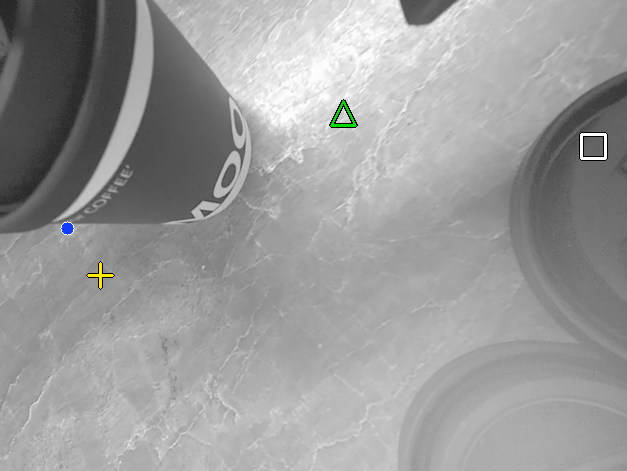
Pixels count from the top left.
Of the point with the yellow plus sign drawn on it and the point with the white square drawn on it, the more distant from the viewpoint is the point with the yellow plus sign drawn on it.
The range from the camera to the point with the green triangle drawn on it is 0.19 m.
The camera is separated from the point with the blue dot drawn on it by 0.22 m.
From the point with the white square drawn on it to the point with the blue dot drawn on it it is 0.23 m.
